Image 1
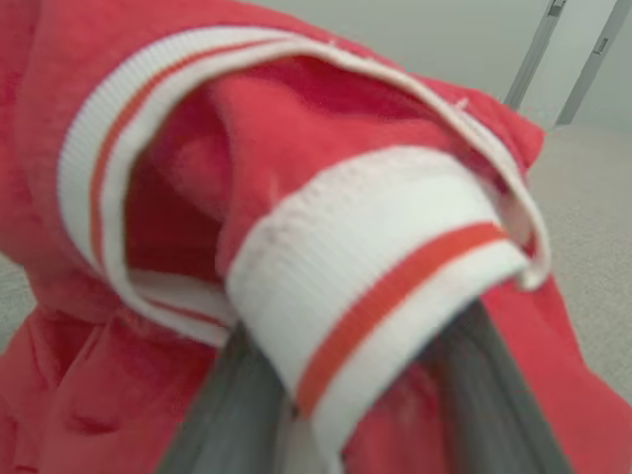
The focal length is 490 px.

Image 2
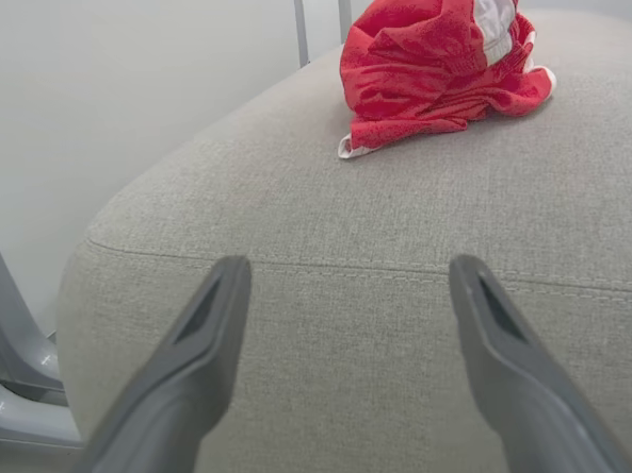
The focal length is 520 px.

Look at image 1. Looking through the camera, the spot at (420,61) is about 33.2in away.
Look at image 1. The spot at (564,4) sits 40.0in from the camera.
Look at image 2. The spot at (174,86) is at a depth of 35.8in.
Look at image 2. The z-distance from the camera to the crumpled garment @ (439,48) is 12.6in.
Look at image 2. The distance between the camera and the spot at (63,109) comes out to 27.0in.
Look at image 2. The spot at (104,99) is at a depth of 29.6in.
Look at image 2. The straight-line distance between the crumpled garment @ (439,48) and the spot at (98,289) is 10.3in.
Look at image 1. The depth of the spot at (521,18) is 37.0in.
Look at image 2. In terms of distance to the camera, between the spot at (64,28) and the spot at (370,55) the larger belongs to the spot at (64,28).
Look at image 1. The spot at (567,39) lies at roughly 41.1in from the camera.
